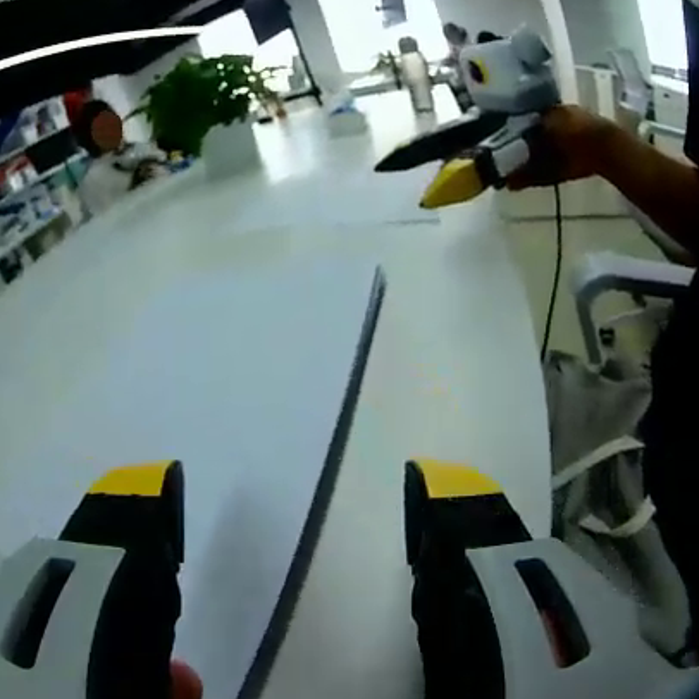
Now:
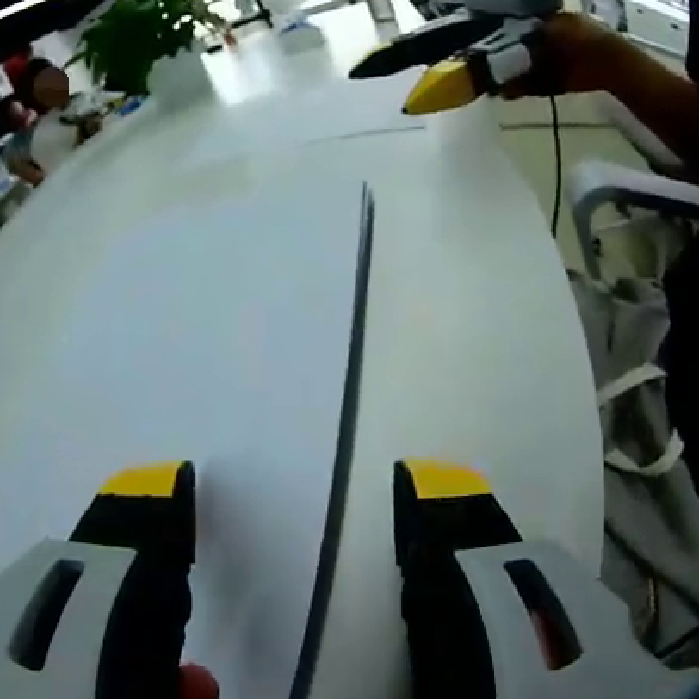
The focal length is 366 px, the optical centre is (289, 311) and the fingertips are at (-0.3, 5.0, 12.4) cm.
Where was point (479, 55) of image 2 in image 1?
[485, 152]
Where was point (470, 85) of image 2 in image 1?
[478, 179]
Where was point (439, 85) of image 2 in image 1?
[452, 180]
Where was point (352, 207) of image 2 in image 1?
[363, 285]
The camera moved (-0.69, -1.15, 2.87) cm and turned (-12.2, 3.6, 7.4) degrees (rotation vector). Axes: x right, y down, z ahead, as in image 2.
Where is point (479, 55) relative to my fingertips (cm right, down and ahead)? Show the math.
Same point in image 1: (485, 152)
Lens distortion: too large to triangulate
Depth by eye ≈ 15.9 cm
Right of the camera ≈ 11.5 cm
Down from the camera ≈ -15.6 cm
Offset = (right, down, depth) - fingertips = (11.5, -15.6, 15.9) - (-0.3, 5.0, 12.4) = (11.8, -20.6, 3.5) cm
Is that point where the fingertips would close? no
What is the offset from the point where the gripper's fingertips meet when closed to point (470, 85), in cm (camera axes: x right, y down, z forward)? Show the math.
Same point in image 1: (478, 179)
Lens distortion: too large to triangulate
Depth by eye ≈ 17.0 cm
Right of the camera ≈ 11.0 cm
Down from the camera ≈ -13.7 cm
Offset = (right, down, depth) - fingertips = (11.0, -13.7, 17.0) - (-0.3, 5.0, 12.4) = (11.3, -18.7, 4.6) cm
Is that point where the fingertips would close? no
